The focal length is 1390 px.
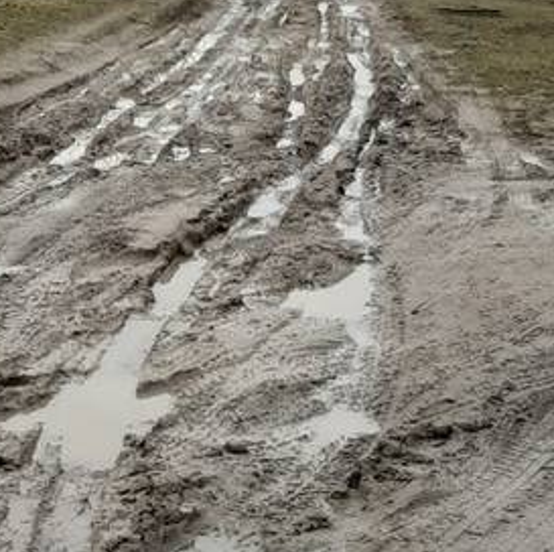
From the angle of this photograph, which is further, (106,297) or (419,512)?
(106,297)

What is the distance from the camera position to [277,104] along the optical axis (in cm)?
1408

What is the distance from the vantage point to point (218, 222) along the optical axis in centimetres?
889

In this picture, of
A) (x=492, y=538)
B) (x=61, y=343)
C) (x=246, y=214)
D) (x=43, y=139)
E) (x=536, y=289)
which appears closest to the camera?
(x=492, y=538)

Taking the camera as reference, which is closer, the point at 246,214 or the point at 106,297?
the point at 106,297

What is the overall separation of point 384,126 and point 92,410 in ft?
26.0

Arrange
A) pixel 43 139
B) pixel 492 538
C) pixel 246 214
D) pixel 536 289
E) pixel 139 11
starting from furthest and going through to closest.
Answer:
pixel 139 11
pixel 43 139
pixel 246 214
pixel 536 289
pixel 492 538

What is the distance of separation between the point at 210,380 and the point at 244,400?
27 cm

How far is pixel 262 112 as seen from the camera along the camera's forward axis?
1349 centimetres

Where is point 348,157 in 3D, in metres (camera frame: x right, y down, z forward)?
(0.58, -0.98, 11.54)

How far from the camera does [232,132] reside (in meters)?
12.2

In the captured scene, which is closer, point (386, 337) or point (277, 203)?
point (386, 337)

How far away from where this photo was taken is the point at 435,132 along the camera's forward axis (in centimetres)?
1295

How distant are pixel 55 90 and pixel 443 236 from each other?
20.1 ft

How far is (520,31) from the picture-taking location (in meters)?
24.3

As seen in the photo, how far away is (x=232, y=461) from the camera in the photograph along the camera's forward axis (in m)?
5.28

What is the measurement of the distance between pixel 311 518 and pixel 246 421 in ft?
2.97

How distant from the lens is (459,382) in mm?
6216

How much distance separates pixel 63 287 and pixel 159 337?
0.88 metres

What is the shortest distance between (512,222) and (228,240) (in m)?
2.01

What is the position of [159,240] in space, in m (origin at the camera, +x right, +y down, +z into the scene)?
(-0.70, -0.21, 8.25)

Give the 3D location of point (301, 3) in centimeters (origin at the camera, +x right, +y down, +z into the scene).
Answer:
(47, -522, 2663)

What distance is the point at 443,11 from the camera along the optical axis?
26999mm
